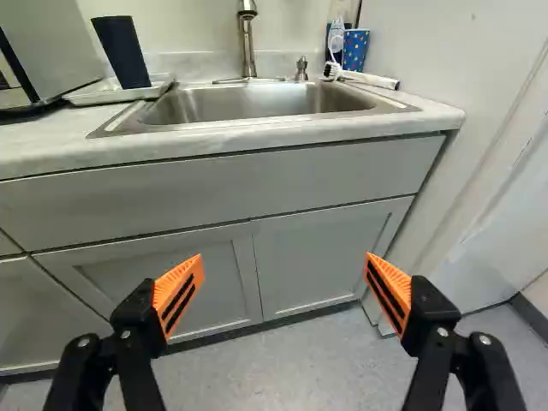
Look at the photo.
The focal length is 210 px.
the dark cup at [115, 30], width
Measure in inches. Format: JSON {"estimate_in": 3.0}
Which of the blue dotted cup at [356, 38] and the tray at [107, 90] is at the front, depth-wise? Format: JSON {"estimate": "tray"}
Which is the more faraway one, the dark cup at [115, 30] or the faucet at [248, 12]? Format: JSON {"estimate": "faucet"}
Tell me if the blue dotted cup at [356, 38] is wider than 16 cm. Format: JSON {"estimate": false}
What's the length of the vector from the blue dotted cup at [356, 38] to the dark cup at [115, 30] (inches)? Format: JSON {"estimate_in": 27.1}
